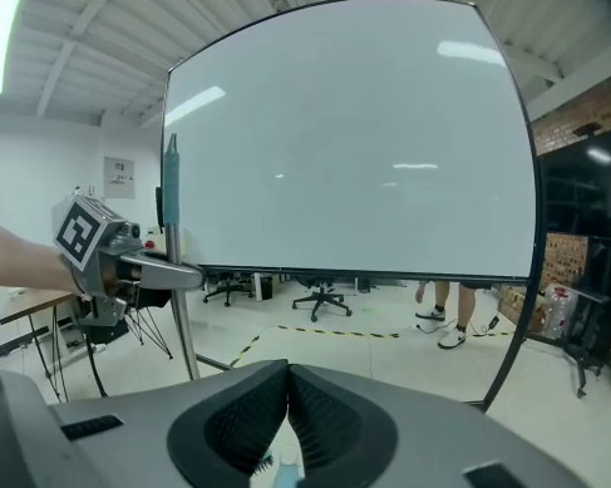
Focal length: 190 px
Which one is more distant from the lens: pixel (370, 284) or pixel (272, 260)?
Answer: Pixel (370, 284)
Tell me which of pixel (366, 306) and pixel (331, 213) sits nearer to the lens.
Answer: Pixel (331, 213)
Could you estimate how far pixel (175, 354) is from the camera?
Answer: 116.6 cm
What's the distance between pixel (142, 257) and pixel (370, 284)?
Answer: 279.4 cm
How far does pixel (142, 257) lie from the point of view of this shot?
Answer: 18.4 cm
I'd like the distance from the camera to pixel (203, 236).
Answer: 57.5 cm
